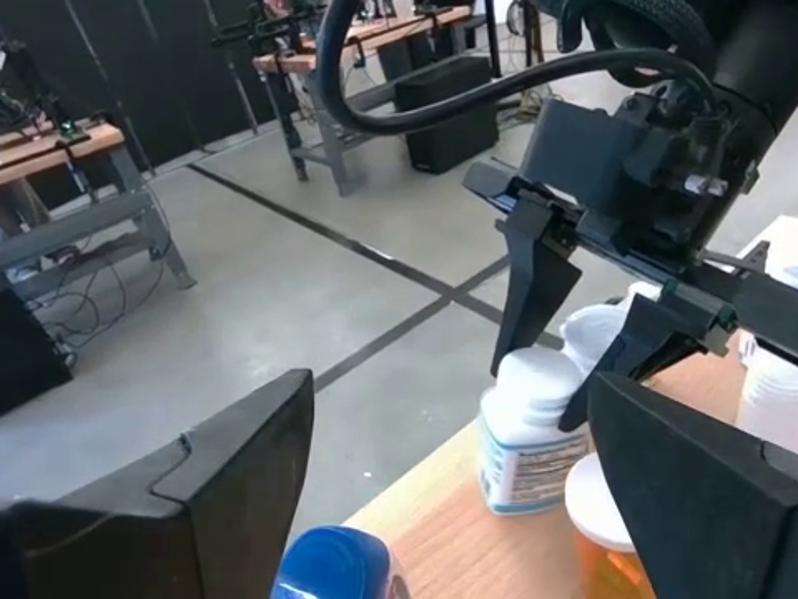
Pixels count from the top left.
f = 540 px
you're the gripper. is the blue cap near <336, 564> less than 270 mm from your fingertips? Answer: Yes
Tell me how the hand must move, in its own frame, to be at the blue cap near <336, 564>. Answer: 39 mm left, then 102 mm down, then 55 mm forward
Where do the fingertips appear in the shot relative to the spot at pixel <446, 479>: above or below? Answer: Above
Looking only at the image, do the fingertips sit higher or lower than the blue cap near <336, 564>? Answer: Higher
